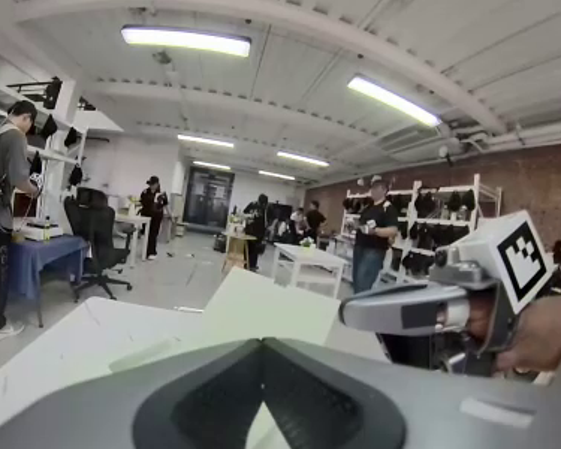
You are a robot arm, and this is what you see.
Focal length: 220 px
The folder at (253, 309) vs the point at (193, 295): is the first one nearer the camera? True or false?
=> True.
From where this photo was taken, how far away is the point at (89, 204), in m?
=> 1.58 m from the camera.
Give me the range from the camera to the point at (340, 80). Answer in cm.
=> The depth is 256 cm.
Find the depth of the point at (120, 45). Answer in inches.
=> It's 77 in away.
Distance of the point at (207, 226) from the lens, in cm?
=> It's roughly 527 cm from the lens.
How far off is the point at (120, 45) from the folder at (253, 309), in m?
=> Around 3.42 m.
